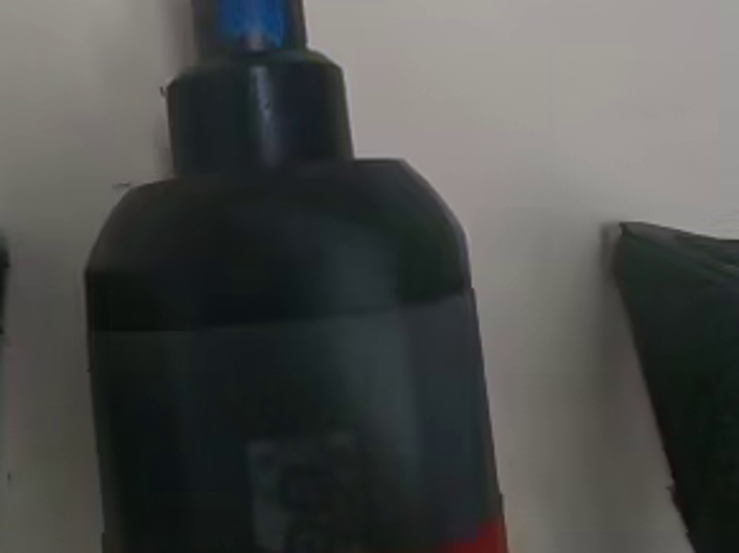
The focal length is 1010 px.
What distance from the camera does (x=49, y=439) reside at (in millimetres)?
93

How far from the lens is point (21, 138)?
0.094m

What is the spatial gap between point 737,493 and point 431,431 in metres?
0.023

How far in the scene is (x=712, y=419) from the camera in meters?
0.084

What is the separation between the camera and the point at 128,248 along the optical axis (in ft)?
0.272

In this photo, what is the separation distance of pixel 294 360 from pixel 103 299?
0.061 feet

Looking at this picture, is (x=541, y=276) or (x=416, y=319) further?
(x=541, y=276)

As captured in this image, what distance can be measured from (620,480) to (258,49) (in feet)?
0.173

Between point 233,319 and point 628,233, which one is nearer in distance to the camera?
point 233,319

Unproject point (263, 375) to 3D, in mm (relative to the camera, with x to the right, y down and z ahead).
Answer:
(-8, 7, 76)

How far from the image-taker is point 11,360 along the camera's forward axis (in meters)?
0.094

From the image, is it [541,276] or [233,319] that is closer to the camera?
[233,319]

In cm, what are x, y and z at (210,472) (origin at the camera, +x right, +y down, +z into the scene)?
(-1.2, 1.5, 7.7)

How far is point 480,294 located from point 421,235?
2.0cm

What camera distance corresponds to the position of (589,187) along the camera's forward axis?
0.102 m

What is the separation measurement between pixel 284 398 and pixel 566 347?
0.035m

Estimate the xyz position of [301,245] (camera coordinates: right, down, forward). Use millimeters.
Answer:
(-5, -2, 77)

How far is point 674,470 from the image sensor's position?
0.094m

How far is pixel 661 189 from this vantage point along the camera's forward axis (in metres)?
0.103

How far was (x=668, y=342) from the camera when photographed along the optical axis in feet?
0.304
